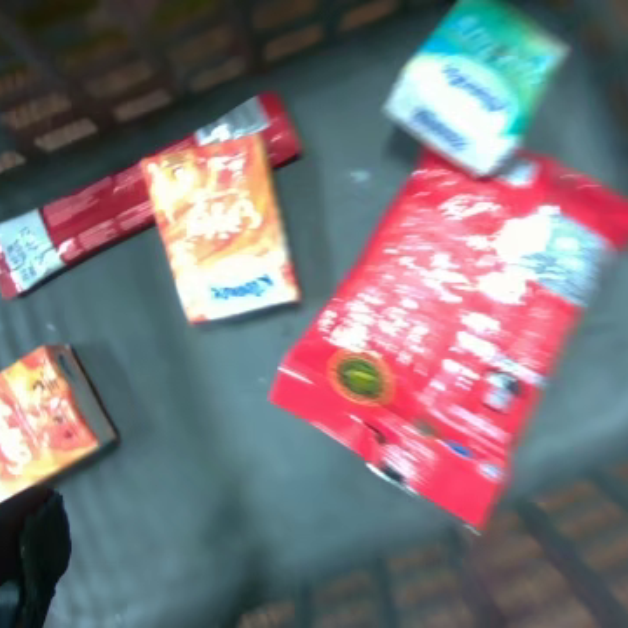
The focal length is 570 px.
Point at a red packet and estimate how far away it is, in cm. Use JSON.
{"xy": [414, 372], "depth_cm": 25.1}
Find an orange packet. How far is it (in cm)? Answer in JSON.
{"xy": [208, 180], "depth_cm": 23.9}
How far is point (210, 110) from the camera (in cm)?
26.9
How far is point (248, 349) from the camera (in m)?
0.275
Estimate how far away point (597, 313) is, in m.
0.273
